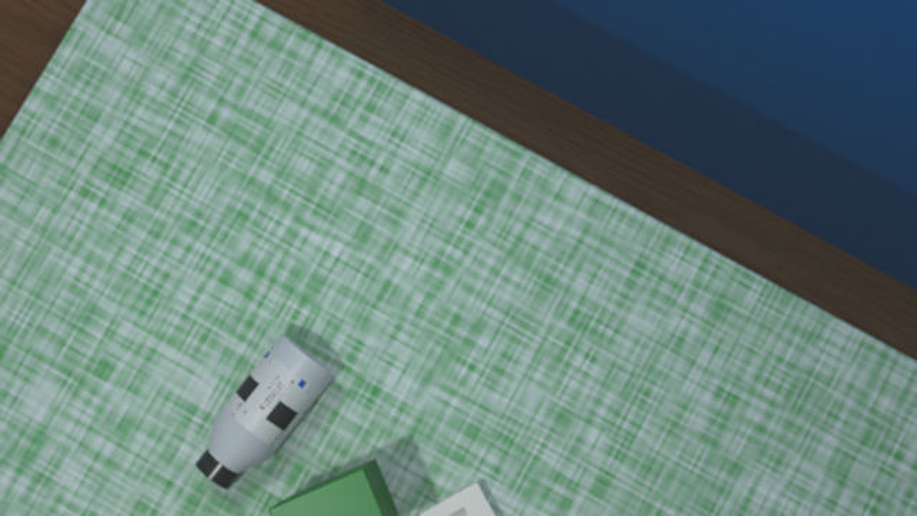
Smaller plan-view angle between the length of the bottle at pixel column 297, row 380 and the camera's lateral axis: 52 deg
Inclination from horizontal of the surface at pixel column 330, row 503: 0 deg
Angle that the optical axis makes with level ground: 83 deg
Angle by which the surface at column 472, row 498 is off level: 0 deg
